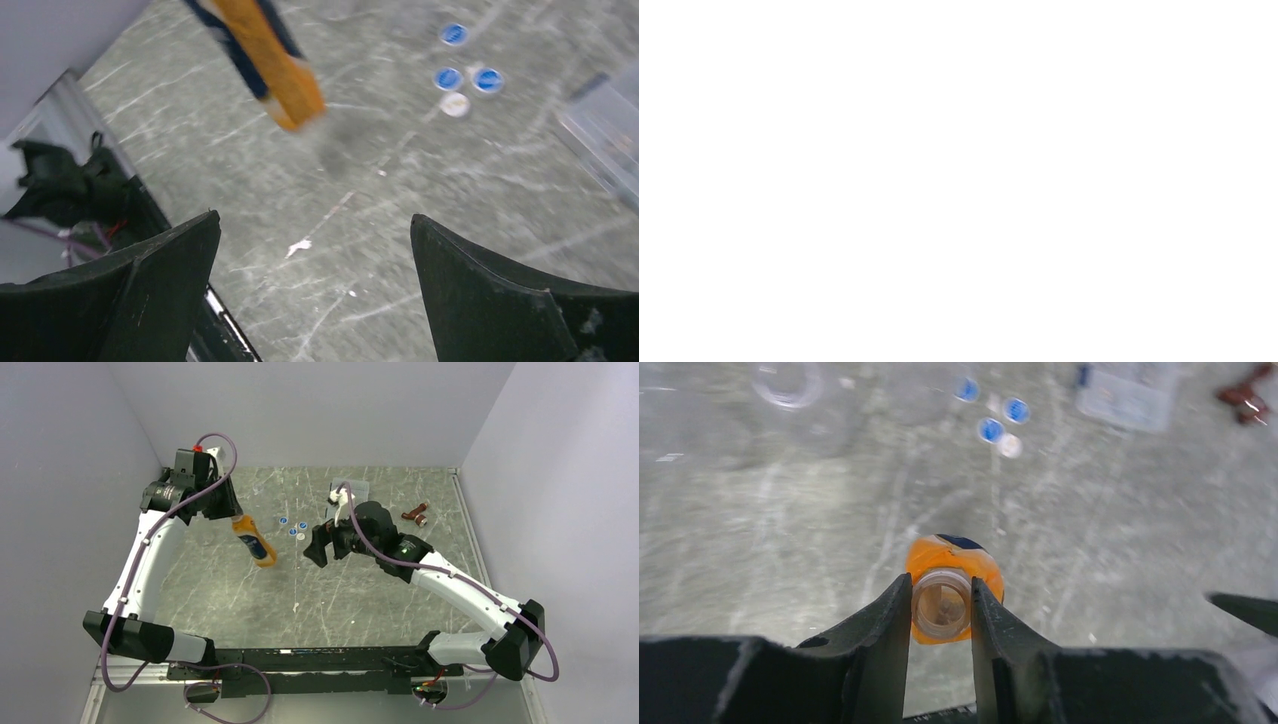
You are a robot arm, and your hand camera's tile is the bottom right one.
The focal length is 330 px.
How far does the camera sit from the surface at (886, 436)?
=> 38.2 cm
Estimate how far from the lens the surface at (1048, 490) is.
=> 45.6 cm
Guess how far the surface at (1124, 563) is from the lens.
=> 51.9 cm
Based on this photo, what's the distance between the surface at (1124, 563) and the surface at (1048, 490)?
=> 18.7 cm
Please report the distance between the lens and the surface at (859, 591).
=> 40.5 cm
How far into the scene is the surface at (711, 544), counting from the camera?
=> 35.0 cm
Is distance camera to the surface at (1129, 632) smaller than 100 cm? Write 1 for yes and 0 for no.
=> 1
what is distance of the surface at (1049, 510) to the camera
=> 46.2 cm
